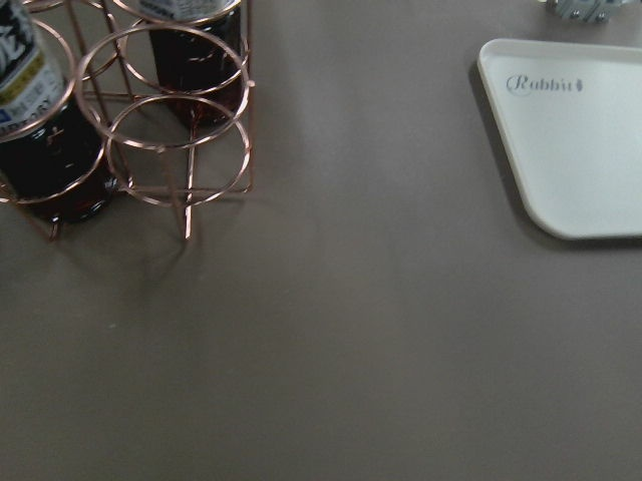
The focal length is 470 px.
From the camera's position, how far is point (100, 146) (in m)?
0.289

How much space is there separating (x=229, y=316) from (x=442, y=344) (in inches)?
5.82

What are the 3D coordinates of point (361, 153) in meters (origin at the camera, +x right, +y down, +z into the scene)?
(0.033, -0.073, 0.382)

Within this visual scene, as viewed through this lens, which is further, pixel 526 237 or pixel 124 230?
pixel 526 237

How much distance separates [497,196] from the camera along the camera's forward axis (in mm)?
386

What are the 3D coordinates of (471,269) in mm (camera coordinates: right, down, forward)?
(114, 20, 353)

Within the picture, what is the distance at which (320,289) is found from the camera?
327 mm

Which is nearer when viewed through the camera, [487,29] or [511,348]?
[511,348]

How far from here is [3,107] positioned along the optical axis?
21.6 centimetres

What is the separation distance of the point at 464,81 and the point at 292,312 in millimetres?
277

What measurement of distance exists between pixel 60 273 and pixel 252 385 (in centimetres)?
14.4

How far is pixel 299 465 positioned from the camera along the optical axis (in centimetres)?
27.8

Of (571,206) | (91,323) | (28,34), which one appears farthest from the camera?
(571,206)

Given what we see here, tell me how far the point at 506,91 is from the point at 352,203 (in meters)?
0.201

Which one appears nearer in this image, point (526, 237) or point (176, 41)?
point (176, 41)

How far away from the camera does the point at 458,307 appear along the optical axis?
338 millimetres

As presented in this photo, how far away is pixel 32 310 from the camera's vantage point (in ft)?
0.952

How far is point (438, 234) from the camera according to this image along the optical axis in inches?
14.22

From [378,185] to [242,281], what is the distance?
0.436 feet

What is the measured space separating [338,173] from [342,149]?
0.079ft

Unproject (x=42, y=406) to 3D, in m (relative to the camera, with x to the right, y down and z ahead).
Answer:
(-0.161, 0.095, 0.269)

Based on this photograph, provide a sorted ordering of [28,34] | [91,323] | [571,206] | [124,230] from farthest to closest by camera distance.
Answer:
[571,206], [124,230], [91,323], [28,34]

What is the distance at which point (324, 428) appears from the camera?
28.9cm
